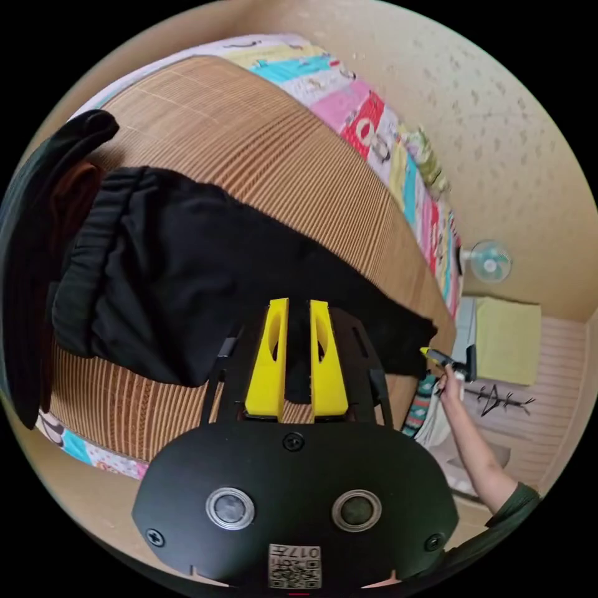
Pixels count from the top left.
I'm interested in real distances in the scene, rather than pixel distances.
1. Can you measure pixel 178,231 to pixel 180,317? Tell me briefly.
Approximately 10.1 centimeters.
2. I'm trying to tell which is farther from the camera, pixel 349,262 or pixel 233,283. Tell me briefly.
Pixel 349,262 is further away.
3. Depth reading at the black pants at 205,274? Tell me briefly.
The depth is 18.6 centimeters.
